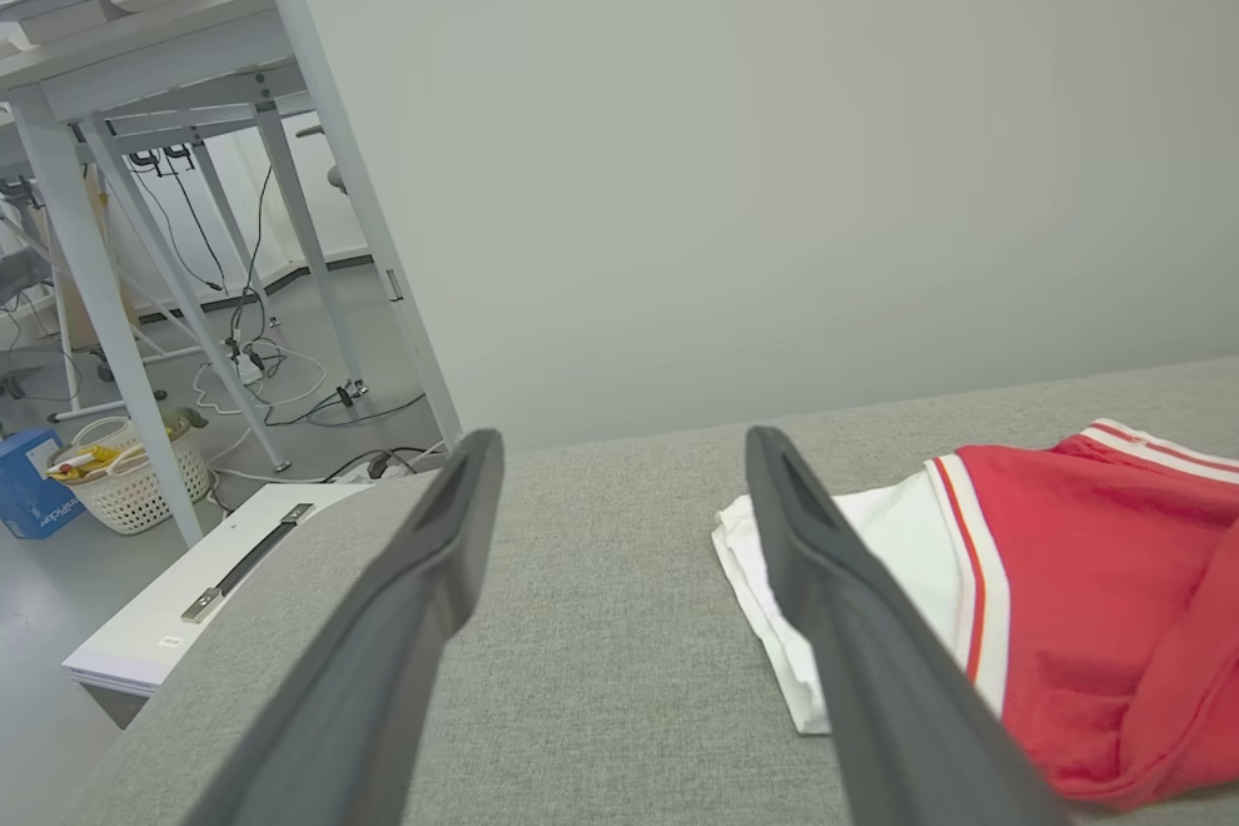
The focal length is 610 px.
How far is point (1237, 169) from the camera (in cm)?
46.8
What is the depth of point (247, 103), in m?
1.188
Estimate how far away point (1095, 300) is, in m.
0.536
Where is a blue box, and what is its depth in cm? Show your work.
Position in the image: (35, 503)
Endpoints: (5, 441), (53, 532)
Size in pixels = sqrt((53 - 5)**2 + (532 - 441)**2) = 103 px
Real size ~ 20.9 cm
Distance = focal length * real size / size in pixels = 610 * 20.9 / 103 = 123.8 cm
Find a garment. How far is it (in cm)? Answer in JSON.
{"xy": [1165, 622], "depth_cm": 20.9}
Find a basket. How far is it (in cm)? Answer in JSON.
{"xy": [119, 491], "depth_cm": 108.4}
